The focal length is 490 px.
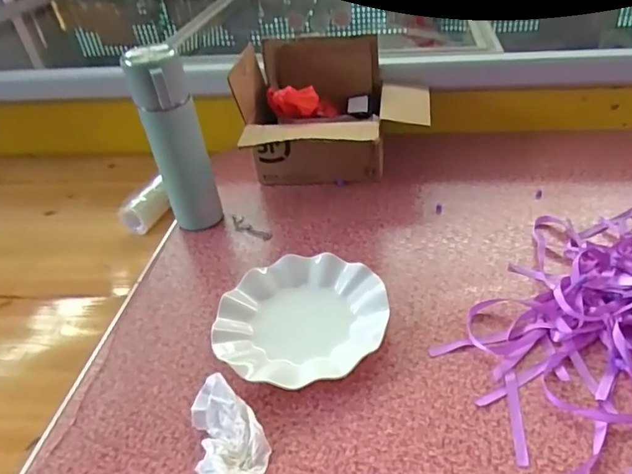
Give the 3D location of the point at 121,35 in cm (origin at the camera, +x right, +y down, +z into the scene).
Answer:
(-75.5, -78.5, 199.6)

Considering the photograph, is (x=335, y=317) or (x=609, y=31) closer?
(x=335, y=317)

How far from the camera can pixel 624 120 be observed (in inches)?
31.24

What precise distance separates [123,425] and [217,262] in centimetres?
22.7

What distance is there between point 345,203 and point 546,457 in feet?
1.40

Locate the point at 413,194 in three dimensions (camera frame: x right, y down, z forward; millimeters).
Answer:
(145, -63, 726)

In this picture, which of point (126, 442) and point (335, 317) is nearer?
point (126, 442)

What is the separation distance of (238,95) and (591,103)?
0.58 metres

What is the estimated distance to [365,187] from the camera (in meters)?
0.76

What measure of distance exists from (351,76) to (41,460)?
0.62 meters

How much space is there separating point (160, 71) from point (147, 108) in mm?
58

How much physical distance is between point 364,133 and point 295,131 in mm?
91

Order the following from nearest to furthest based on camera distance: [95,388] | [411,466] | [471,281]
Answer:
[411,466]
[95,388]
[471,281]

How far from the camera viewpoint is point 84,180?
898mm

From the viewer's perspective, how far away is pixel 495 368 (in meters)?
0.47

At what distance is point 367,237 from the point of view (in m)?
0.65

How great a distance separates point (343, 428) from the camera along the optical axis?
1.468 ft

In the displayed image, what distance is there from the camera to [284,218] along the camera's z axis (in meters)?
0.71

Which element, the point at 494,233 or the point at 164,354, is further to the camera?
the point at 494,233

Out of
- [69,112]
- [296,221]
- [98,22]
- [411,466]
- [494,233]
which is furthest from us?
[98,22]

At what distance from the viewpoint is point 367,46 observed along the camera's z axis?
75.9cm

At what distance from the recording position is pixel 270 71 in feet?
2.62

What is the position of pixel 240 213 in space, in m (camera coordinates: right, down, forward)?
(-0.108, -0.035, 0.729)
